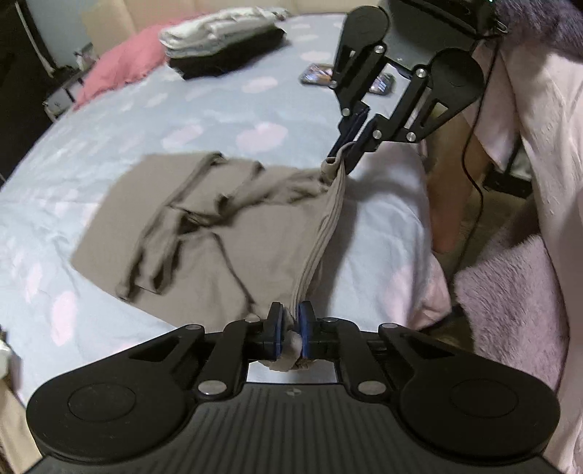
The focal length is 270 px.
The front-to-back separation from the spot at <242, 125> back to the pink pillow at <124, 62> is 38.8 cm.
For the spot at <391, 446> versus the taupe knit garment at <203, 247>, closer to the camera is the spot at <391, 446>.
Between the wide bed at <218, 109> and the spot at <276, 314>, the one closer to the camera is the spot at <276, 314>.
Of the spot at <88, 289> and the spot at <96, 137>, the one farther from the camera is the spot at <96, 137>.
